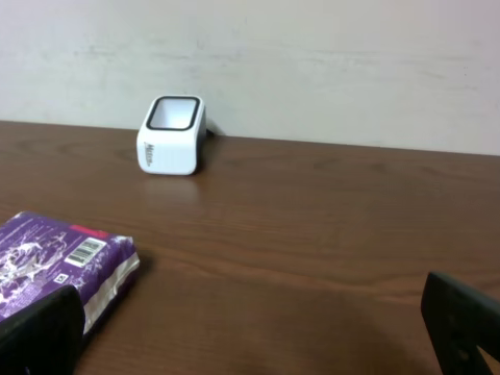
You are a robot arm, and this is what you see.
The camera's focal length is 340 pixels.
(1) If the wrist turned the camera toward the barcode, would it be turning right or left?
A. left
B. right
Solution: A
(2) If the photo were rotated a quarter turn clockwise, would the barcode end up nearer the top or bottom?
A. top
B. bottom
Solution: A
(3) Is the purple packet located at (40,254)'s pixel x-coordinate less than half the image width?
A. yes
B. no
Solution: A
